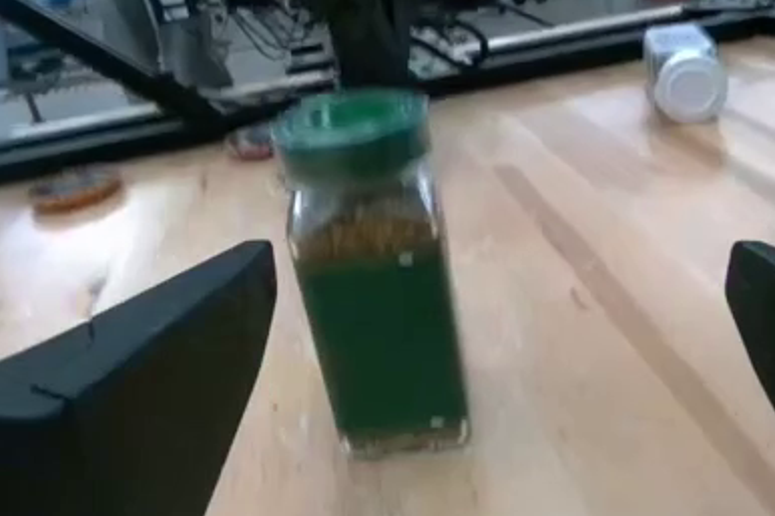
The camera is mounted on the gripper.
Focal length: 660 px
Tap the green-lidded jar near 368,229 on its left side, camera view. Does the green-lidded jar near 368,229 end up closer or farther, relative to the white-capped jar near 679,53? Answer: closer
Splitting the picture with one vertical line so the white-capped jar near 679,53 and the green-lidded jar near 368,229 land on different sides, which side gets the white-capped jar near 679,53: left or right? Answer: right
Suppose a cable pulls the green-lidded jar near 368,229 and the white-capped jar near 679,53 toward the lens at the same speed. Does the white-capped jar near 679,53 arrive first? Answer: no
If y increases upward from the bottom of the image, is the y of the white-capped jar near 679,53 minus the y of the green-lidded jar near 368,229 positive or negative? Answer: positive
